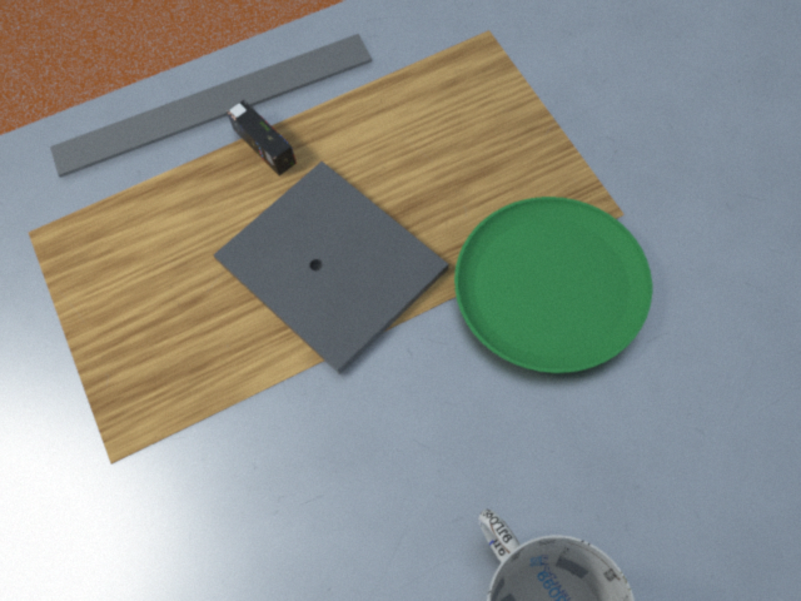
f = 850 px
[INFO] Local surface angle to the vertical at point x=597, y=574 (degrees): 4
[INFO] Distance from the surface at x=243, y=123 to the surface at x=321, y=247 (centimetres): 13.1
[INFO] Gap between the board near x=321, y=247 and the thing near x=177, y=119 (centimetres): 8.8
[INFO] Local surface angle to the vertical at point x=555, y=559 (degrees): 7
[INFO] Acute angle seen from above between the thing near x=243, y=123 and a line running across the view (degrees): 49
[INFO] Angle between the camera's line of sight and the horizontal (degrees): 65
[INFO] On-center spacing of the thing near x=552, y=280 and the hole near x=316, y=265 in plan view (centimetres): 18.6
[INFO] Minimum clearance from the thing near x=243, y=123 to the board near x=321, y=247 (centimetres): 1.9
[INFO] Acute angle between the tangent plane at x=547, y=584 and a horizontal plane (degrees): 0
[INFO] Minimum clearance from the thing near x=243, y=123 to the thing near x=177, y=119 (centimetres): 1.3
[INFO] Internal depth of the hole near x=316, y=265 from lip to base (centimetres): 0.8
